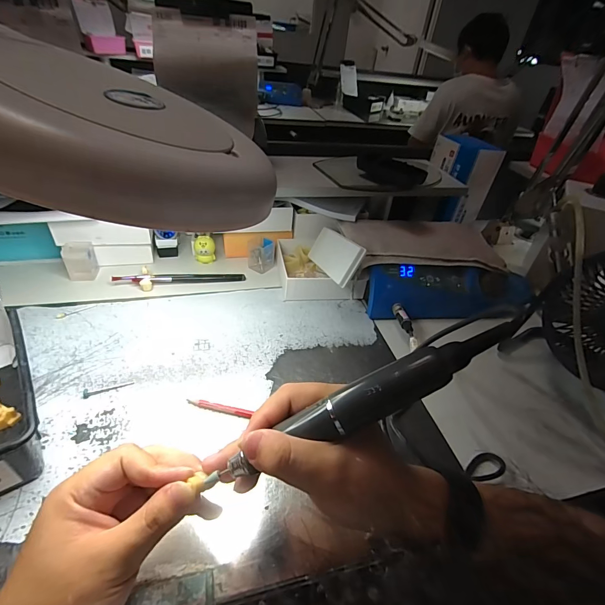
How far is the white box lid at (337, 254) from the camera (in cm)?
52.7
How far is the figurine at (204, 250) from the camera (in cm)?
58.0
